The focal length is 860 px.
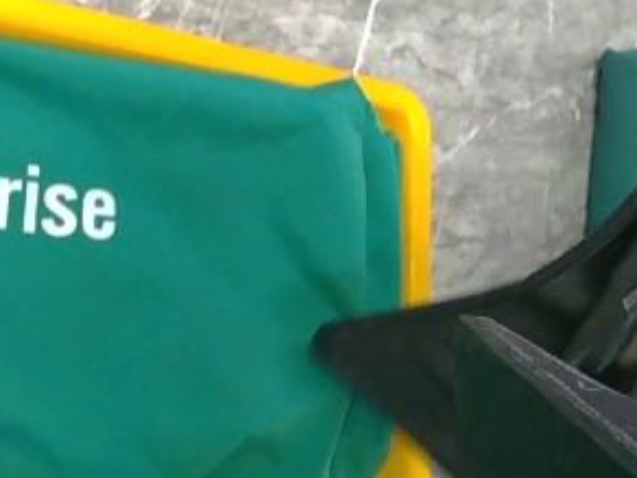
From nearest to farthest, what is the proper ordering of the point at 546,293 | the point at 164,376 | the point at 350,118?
the point at 546,293 → the point at 164,376 → the point at 350,118

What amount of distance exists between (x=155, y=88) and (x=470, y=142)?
22.0 cm

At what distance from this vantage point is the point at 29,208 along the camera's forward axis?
291 millimetres

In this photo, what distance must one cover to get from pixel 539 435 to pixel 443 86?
0.379m

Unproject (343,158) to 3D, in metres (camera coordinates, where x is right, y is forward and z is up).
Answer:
(0.009, 0.325, 0.031)

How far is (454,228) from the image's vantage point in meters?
0.460

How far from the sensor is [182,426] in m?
0.302

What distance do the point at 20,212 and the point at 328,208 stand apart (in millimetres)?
112

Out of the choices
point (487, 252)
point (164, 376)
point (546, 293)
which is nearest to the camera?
point (546, 293)

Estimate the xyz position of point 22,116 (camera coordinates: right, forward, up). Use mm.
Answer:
(-104, 292, 43)

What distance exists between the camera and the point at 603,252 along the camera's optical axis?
240 millimetres

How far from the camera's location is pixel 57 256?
0.294m

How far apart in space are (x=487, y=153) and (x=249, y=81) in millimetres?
203

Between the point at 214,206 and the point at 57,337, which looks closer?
the point at 57,337

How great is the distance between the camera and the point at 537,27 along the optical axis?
0.519 m

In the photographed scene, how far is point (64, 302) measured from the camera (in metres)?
0.292

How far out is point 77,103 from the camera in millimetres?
299

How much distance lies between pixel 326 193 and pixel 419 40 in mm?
176

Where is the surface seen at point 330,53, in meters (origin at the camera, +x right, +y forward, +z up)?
(0.005, 0.431, 0.093)

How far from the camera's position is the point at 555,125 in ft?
1.690

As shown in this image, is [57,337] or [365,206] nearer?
[57,337]

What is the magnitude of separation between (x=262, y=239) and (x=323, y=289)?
0.101 ft

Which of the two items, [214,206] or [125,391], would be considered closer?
[125,391]
